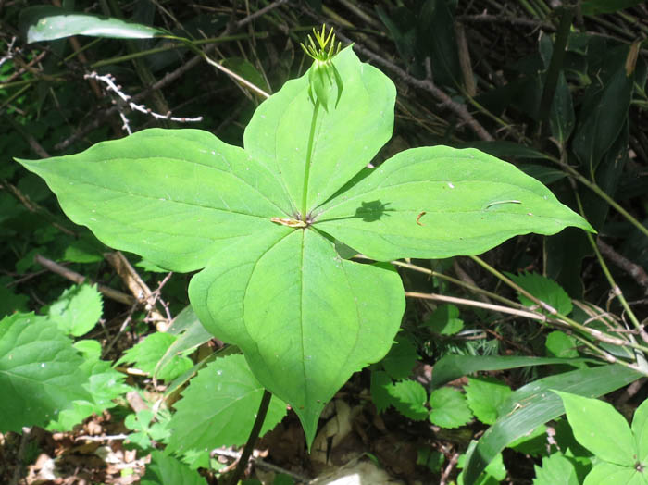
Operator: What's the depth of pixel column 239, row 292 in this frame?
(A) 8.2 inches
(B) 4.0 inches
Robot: A
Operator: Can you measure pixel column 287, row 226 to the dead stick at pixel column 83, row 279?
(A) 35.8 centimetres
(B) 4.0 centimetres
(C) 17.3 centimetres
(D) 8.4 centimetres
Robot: C
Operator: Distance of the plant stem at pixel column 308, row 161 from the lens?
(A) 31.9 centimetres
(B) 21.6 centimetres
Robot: B
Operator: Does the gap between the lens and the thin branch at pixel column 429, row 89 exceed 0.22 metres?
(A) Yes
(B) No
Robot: A
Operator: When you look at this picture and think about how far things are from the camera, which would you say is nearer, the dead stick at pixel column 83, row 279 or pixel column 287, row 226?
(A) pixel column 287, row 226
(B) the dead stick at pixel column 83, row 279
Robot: A
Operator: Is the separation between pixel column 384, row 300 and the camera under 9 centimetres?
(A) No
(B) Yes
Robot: A
